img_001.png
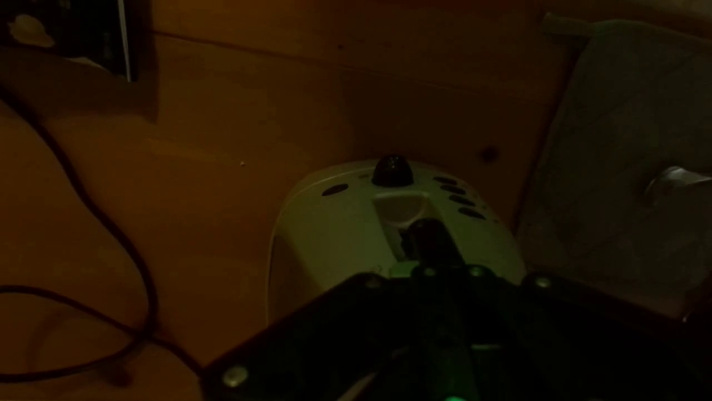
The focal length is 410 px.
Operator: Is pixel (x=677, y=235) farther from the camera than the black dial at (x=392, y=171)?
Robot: yes
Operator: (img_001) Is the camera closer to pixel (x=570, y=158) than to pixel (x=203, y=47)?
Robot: no
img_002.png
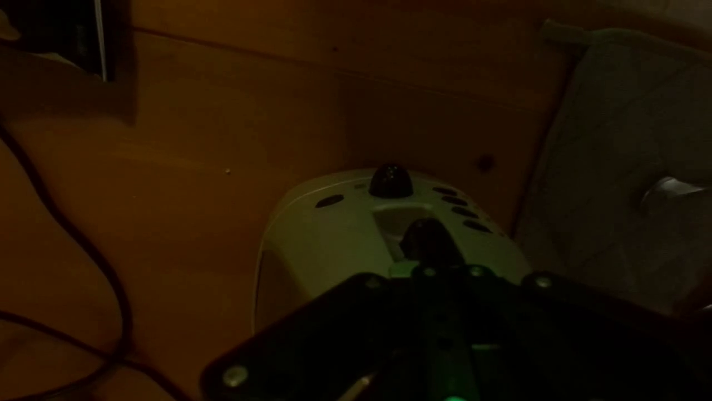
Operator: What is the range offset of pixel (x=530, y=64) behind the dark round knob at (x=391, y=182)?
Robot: 57 millimetres
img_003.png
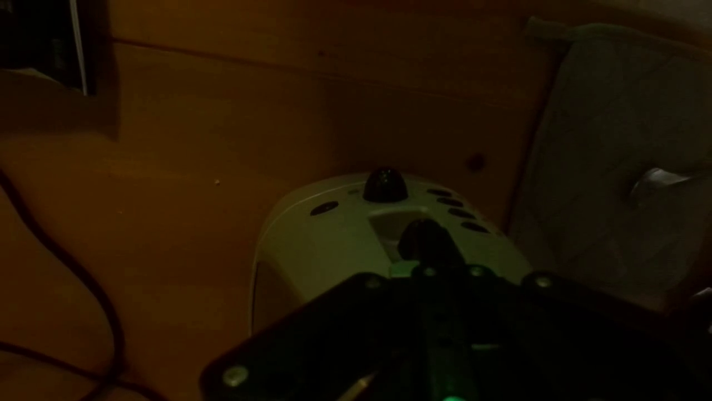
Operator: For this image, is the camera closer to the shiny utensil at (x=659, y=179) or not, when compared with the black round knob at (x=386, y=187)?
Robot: no
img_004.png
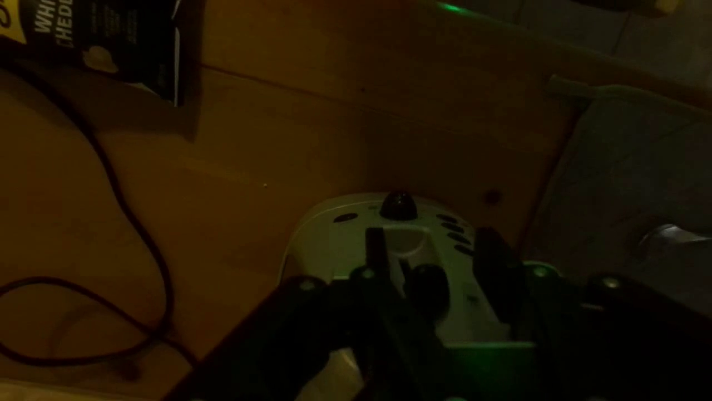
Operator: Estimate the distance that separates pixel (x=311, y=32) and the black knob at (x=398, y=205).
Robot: 143 millimetres
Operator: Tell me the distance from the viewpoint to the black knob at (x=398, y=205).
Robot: 282 millimetres
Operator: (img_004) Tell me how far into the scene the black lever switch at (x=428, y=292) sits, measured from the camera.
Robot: 203 millimetres
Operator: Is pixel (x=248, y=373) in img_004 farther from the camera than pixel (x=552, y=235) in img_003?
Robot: no
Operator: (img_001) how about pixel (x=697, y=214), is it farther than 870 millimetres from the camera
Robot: no
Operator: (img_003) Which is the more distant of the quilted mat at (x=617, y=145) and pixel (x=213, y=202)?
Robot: the quilted mat at (x=617, y=145)
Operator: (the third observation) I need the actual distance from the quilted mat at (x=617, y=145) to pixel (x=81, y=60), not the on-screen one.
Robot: 374 millimetres
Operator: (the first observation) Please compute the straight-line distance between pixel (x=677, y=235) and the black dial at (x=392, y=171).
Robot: 295 millimetres
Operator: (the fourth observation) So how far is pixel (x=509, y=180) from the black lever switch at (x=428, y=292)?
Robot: 182 millimetres
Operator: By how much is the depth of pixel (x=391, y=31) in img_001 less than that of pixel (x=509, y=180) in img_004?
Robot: 61 millimetres
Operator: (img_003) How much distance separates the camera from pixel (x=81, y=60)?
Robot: 215 millimetres
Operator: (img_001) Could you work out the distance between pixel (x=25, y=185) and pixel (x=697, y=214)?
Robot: 541 millimetres
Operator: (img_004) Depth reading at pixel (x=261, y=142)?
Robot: 324 millimetres
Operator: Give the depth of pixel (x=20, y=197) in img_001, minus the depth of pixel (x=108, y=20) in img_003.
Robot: 59 millimetres
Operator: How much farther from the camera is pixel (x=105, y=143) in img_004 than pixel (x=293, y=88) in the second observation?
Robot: 42 millimetres
